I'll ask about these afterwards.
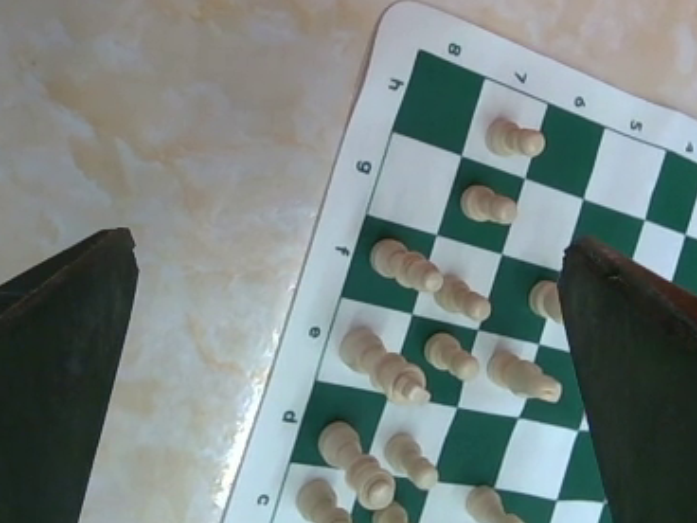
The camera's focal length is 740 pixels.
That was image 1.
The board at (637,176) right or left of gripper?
right

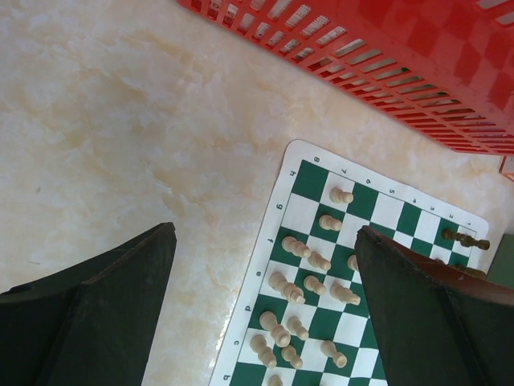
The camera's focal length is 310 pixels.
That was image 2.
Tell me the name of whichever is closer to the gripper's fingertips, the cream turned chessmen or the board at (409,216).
the cream turned chessmen

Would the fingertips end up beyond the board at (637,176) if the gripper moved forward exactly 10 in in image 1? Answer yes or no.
yes

